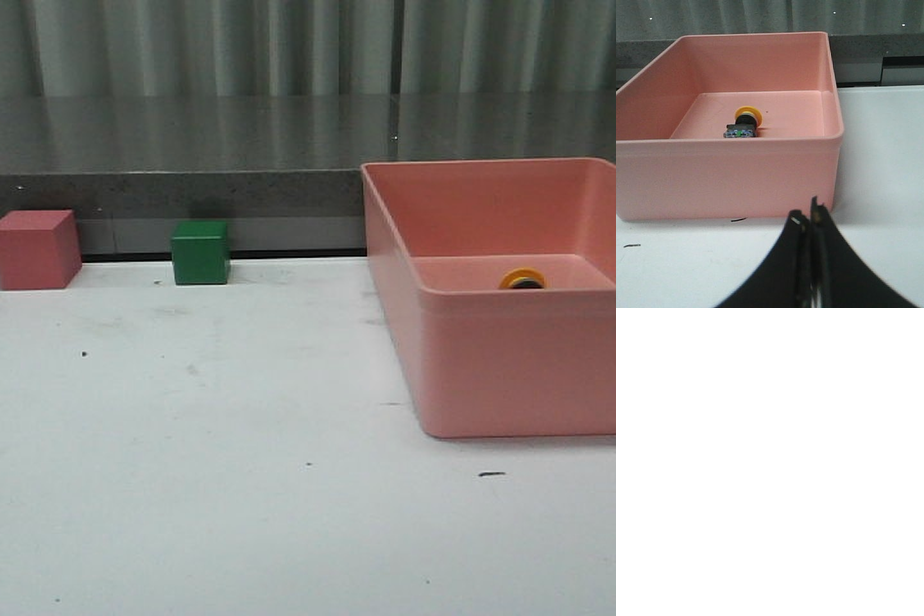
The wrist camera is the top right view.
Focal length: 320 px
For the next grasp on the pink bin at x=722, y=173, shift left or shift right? Left!
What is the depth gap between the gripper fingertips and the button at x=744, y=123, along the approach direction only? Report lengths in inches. Still 12.1 in.
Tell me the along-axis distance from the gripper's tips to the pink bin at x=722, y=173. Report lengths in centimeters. The pink bin at x=722, y=173: 15.7 cm.
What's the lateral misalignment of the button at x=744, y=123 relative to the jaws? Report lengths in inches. 3.3 in to the left, more or less.
